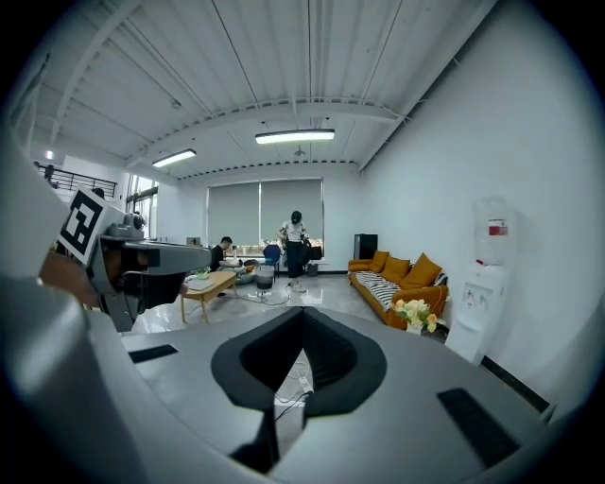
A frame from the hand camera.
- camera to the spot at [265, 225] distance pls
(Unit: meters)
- About 3.90 metres.
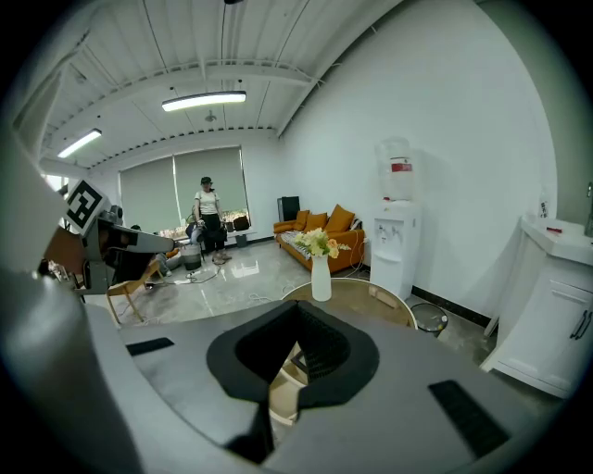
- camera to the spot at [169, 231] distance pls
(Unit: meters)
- About 2.87 metres.
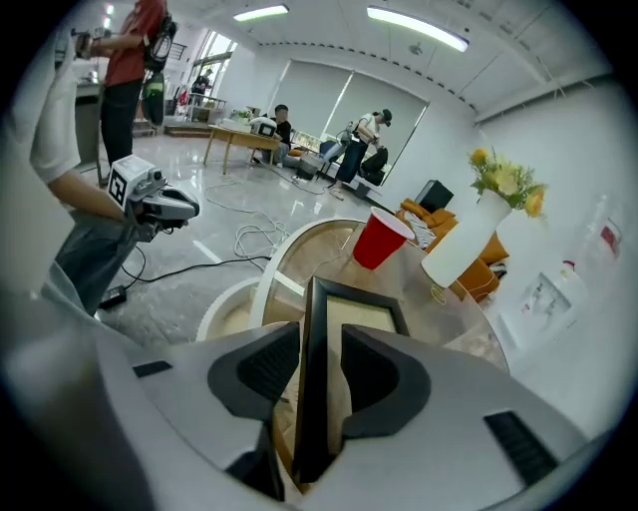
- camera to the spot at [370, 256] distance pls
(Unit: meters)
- About 0.23 metres.
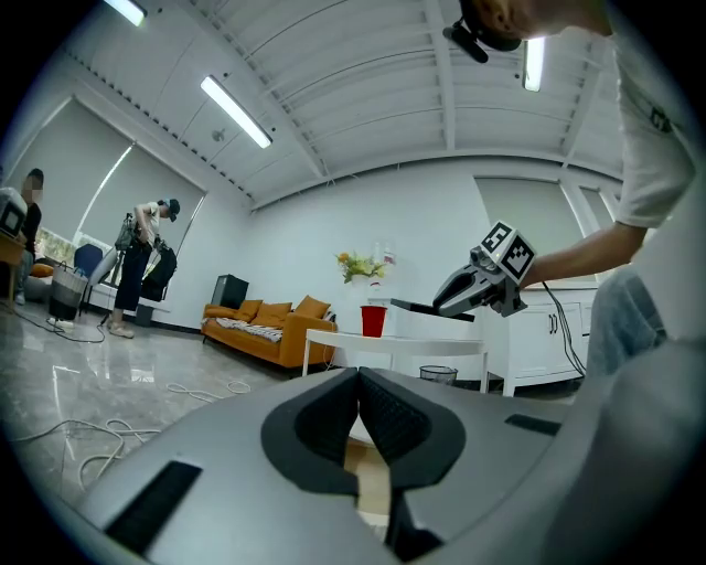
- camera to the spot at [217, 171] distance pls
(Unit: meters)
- About 2.30 metres.
